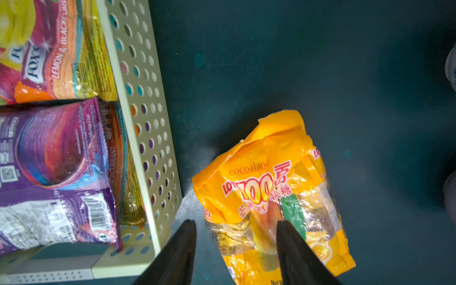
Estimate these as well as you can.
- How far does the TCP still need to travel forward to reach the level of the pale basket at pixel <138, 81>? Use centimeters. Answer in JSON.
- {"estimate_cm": 7.8}
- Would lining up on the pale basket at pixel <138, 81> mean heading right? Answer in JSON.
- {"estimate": false}
